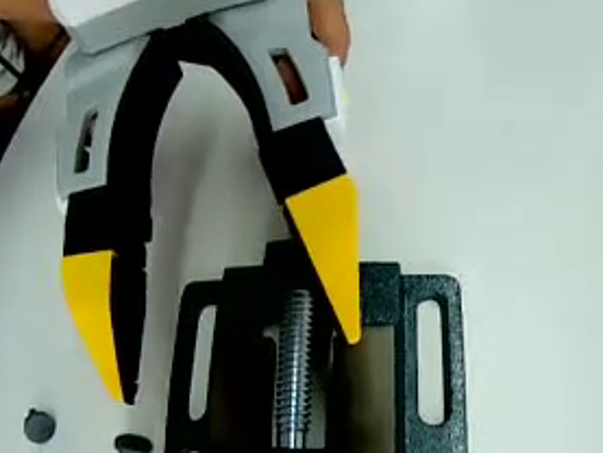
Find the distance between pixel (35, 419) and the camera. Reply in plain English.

Looks like 20.6cm.

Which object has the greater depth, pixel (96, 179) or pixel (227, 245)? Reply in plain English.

Pixel (227, 245) is farther.

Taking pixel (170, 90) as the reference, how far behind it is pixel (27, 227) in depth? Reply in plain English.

The gap is 11.9cm.

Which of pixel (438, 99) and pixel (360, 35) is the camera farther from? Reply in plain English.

Pixel (360, 35) lies farther out.

